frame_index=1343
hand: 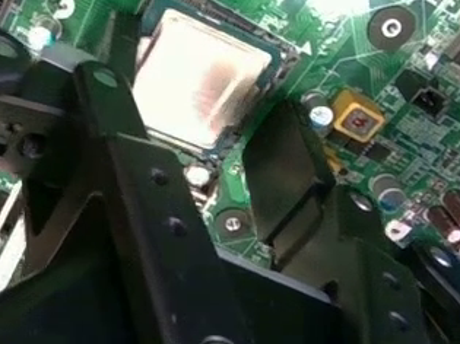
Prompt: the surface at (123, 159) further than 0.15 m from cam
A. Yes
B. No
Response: B.

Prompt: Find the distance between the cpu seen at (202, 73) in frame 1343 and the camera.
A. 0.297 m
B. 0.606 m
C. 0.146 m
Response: C.

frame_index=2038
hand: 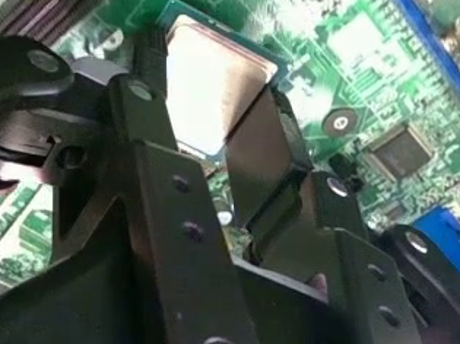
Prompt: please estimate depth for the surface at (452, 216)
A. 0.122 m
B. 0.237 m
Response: B.

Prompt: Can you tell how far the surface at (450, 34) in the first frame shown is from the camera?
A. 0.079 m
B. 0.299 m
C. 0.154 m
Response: C.

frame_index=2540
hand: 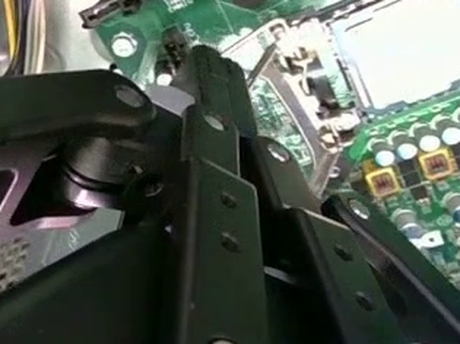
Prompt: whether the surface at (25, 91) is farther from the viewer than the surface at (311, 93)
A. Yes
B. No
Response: B.

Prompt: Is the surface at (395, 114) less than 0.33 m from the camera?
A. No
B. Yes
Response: B.

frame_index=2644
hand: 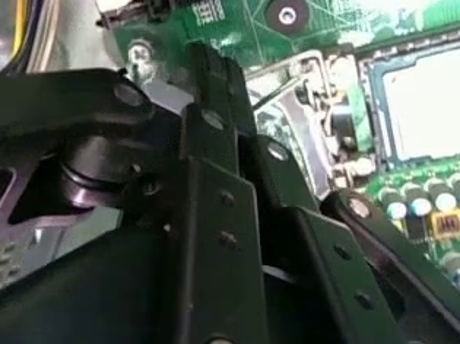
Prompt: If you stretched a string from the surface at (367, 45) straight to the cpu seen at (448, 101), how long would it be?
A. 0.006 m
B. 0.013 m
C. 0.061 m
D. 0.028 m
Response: D.

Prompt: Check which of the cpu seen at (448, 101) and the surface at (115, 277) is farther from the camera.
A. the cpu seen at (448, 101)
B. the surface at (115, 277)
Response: A.

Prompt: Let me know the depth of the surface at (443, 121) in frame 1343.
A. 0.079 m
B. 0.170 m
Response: B.

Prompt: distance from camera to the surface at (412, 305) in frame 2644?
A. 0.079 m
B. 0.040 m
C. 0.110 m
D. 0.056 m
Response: C.

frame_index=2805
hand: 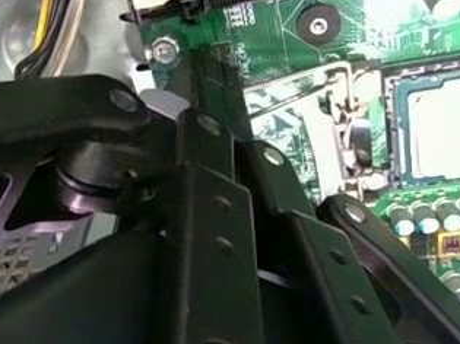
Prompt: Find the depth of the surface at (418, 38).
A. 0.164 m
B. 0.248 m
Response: A.

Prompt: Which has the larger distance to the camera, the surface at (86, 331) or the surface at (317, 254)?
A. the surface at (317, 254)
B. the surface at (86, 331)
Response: A.

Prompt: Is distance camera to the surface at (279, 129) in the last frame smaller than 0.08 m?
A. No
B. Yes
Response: A.

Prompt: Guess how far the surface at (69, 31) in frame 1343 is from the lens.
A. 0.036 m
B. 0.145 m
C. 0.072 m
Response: B.

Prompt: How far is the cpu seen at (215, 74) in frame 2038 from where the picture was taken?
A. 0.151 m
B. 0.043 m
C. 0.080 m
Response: A.

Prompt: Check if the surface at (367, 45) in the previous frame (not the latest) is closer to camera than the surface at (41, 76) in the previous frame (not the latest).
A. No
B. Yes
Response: A.

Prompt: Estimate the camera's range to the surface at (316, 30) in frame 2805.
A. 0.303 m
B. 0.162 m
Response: B.

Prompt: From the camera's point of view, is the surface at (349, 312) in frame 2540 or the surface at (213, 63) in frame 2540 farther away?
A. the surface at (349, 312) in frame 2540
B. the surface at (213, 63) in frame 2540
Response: B.

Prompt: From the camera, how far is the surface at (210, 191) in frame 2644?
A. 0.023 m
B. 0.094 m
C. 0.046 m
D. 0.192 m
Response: B.

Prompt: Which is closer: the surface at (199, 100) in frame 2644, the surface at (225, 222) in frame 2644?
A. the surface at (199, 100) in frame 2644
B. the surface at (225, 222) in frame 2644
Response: B.

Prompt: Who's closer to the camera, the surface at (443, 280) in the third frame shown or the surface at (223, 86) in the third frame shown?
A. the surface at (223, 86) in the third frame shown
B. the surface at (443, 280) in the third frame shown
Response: B.

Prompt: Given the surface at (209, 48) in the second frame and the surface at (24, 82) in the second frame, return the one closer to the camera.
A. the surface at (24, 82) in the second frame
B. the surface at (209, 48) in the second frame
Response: A.

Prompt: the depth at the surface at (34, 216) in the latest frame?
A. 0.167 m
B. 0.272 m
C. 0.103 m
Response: C.

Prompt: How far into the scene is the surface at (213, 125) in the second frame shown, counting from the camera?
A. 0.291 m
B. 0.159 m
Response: B.

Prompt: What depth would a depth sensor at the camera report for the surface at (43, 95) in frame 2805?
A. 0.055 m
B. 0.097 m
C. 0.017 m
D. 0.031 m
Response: B.

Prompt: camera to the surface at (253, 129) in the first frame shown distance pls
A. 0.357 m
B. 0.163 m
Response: B.

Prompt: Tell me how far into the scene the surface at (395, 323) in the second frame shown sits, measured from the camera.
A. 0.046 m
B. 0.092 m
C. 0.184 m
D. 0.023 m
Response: B.

